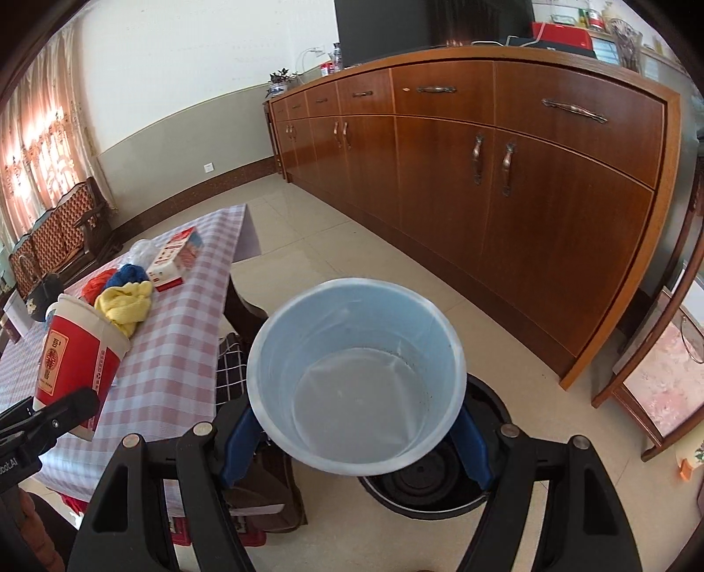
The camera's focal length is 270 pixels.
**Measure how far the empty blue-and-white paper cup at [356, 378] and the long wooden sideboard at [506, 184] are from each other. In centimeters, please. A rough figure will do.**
Approximately 60 centimeters

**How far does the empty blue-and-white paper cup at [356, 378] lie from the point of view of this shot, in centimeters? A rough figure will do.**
Approximately 14 centimeters

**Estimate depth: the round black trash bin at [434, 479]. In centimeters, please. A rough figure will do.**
Approximately 47 centimeters

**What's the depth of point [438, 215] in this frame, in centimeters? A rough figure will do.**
Approximately 80 centimeters

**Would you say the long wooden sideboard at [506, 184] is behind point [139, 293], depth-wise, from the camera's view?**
Yep

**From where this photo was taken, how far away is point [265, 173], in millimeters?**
Approximately 2448 millimeters

